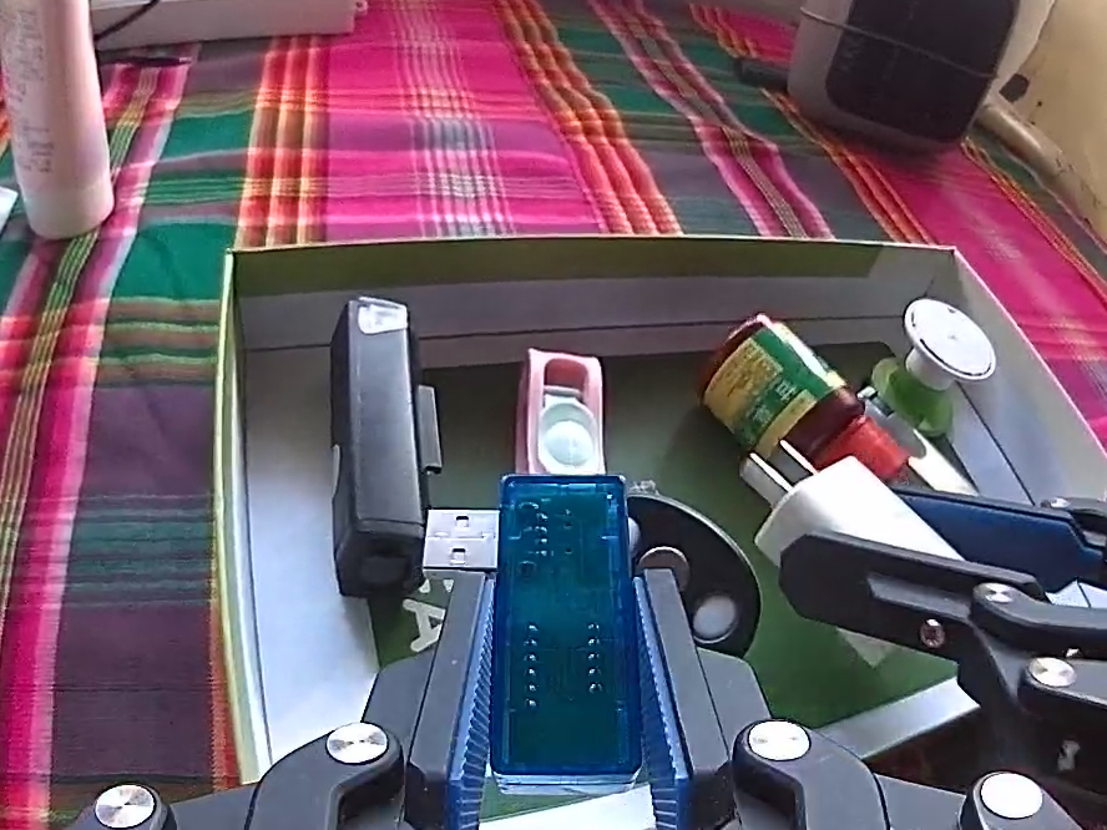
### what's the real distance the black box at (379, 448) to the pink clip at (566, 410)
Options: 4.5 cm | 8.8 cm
4.5 cm

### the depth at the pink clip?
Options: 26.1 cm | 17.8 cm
17.8 cm

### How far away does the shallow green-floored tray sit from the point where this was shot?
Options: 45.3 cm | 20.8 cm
20.8 cm

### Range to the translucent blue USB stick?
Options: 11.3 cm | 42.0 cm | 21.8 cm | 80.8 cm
11.3 cm

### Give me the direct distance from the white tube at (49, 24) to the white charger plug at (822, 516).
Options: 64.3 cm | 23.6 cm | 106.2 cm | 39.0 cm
23.6 cm

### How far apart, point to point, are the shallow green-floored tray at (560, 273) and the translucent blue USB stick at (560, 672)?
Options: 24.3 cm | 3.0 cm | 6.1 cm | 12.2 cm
12.2 cm

